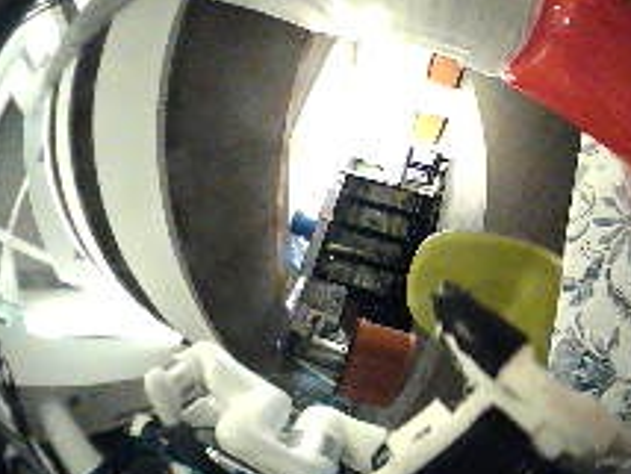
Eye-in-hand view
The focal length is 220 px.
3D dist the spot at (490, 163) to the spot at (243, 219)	2.9 m.
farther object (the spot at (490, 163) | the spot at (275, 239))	The spot at (275, 239).
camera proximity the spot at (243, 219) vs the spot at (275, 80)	The spot at (275, 80).
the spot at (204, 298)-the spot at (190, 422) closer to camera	The spot at (190, 422).
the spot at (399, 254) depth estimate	3.7 m.
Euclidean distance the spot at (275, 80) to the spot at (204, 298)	2.4 m.
